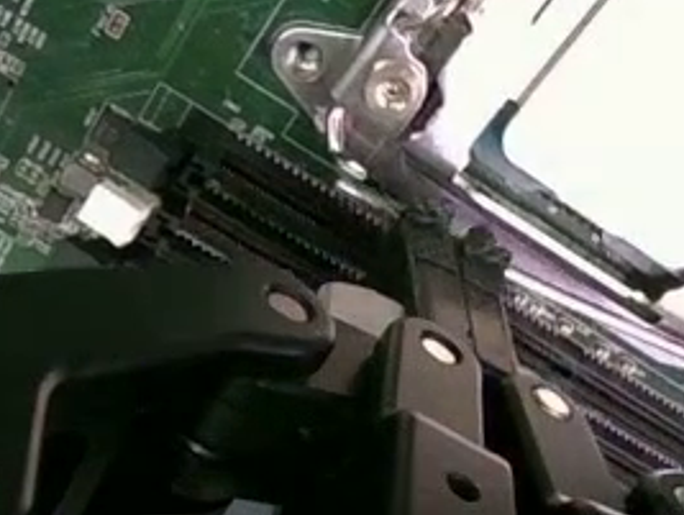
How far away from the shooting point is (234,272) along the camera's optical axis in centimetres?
11.3

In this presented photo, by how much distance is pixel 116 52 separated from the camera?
0.15 metres

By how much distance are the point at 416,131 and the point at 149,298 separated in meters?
0.06

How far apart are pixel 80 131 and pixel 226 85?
2.4cm

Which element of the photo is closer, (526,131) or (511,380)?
(511,380)

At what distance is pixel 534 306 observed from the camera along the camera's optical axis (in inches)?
6.65

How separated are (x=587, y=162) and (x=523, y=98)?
0.045 feet

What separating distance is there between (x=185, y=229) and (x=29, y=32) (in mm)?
36

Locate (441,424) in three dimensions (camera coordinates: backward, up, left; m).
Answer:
(-0.102, -0.017, -0.010)

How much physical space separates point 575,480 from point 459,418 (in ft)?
0.05

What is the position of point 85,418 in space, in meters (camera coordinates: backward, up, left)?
(-0.091, -0.015, 0.023)

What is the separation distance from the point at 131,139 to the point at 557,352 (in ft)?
0.26

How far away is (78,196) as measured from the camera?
0.523 feet

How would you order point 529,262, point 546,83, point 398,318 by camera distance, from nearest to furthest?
point 398,318 → point 546,83 → point 529,262

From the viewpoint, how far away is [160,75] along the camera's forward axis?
0.15 metres

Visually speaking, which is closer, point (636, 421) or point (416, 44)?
point (416, 44)

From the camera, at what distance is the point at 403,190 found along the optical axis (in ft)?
0.52

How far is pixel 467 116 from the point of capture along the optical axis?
0.483ft

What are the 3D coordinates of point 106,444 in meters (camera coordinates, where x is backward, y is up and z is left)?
(-0.096, -0.018, 0.022)

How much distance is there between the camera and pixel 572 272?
0.536 ft

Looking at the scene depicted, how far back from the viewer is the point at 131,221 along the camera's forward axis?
14.6cm

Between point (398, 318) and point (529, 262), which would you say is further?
point (529, 262)

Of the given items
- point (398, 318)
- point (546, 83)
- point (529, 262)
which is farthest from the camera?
point (529, 262)
